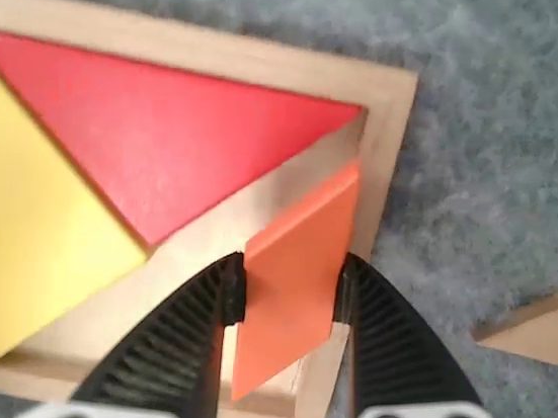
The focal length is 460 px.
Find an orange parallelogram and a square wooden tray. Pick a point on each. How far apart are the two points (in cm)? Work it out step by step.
Orange parallelogram: at (293, 273), depth ≈ 11.1 cm
Square wooden tray: at (389, 148), depth ≈ 12.0 cm
Gap across the image ≈ 4.0 cm
Depth gap = 12.0 − 11.1 = 0.9 cm
Total distance = √(gap across the image² + depth gap²) = √(4.0² + 0.9²) = 4.1 cm
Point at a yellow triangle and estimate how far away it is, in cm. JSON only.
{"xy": [24, 229], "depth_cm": 12.9}
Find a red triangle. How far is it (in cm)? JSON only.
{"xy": [167, 137], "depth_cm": 11.9}
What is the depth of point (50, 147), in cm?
12.0
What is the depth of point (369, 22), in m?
0.119
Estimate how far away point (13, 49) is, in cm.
11.3
